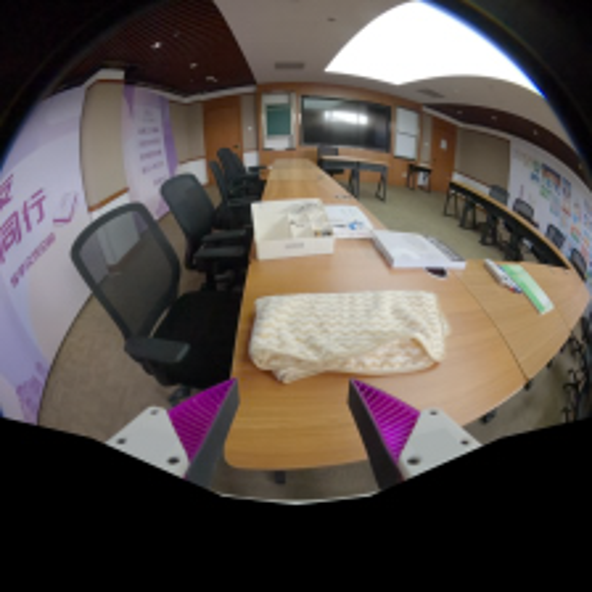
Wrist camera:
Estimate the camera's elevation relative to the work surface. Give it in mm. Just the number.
308
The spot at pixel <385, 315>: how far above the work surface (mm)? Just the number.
29
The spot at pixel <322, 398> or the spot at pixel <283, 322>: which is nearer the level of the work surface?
spot at pixel <322, 398>
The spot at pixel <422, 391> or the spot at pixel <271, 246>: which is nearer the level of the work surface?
spot at pixel <422, 391>
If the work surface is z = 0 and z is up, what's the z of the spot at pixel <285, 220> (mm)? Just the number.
71
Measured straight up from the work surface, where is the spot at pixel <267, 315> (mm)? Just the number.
40
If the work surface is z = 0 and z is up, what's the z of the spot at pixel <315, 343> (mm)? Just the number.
26
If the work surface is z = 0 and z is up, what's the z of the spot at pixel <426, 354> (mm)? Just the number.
21
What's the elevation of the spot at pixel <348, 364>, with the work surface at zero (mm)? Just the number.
18
